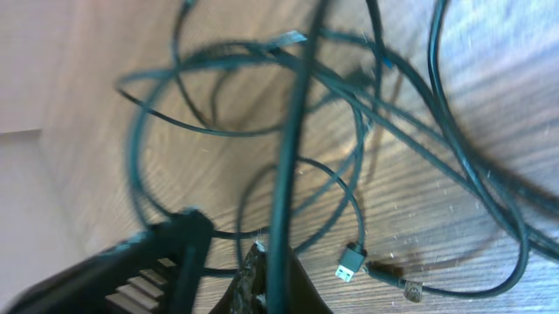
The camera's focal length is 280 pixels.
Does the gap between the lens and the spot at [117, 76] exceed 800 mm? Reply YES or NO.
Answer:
NO
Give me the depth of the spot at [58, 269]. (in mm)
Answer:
~621 mm
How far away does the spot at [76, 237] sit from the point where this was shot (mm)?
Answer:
~659 mm
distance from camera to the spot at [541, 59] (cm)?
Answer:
~12.9 cm
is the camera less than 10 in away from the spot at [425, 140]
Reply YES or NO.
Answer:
YES
